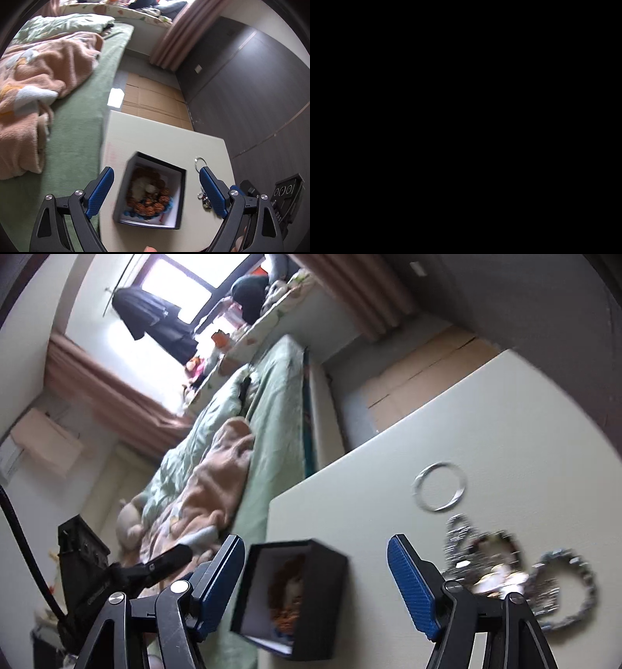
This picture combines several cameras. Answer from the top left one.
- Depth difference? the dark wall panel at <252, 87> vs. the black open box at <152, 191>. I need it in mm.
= 387
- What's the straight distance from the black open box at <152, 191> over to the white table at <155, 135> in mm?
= 139
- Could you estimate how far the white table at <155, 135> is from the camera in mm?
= 295
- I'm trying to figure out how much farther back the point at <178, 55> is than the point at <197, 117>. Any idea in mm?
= 199
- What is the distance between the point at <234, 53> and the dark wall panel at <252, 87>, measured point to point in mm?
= 388
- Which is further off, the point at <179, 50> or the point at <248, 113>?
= point at <179, 50>
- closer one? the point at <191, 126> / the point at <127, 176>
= point at <127, 176>
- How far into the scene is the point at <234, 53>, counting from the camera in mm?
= 689
